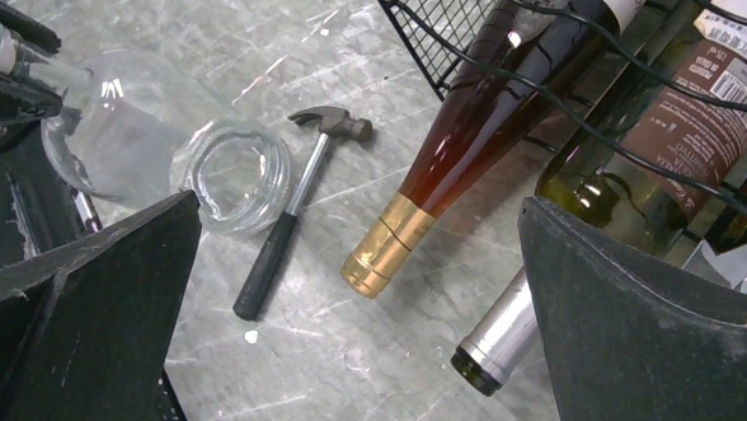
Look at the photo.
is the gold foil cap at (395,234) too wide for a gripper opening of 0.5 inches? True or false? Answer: True
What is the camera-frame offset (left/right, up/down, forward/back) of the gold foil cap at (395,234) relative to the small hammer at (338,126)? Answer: 1.6 inches to the right, 2.6 inches down, 3.2 inches back
